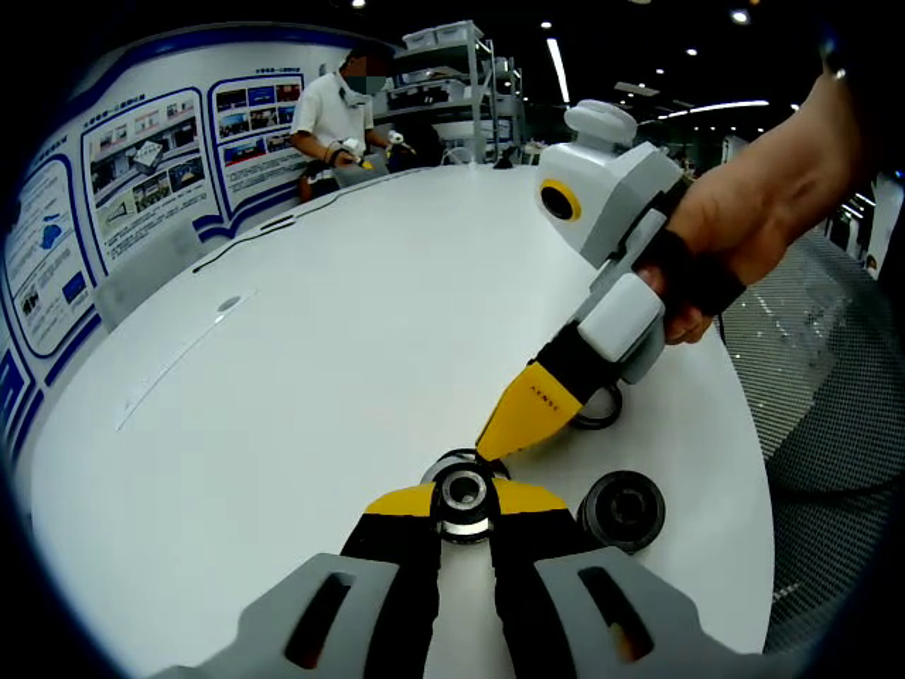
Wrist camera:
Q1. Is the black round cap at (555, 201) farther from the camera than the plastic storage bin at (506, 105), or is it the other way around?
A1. the plastic storage bin

